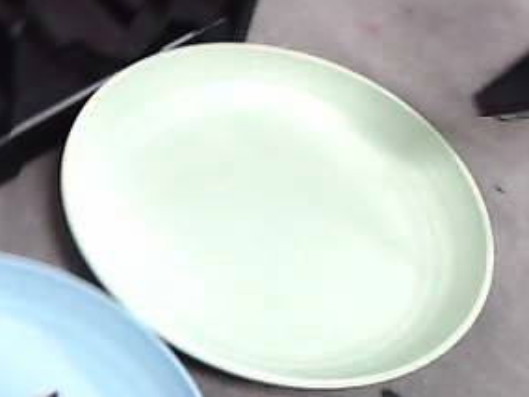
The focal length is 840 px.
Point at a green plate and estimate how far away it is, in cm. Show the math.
Position in the image: (264, 203)
Edges: (79, 117), (476, 315)
Apparent size = sqrt((476 - 79)**2 + (315 - 117)**2) = 444 px
True size ~ 19.8 cm
Distance from the camera = focal length * true size / apparent size = 840 * 19.8 / 444 = 37.5 cm
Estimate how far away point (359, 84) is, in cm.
44.1
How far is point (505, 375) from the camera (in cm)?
37.7
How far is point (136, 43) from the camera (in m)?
0.420
